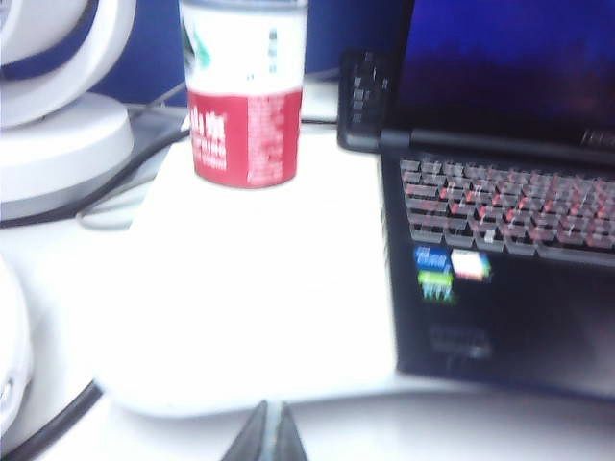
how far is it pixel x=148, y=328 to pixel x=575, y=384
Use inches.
7.4 in.
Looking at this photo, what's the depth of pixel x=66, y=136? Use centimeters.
36.2 cm.
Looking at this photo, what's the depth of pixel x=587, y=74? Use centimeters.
33.1 cm.
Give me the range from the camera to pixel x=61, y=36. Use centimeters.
35.0 cm.
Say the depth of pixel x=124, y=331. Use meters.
0.199 m.
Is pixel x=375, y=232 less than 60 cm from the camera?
Yes.
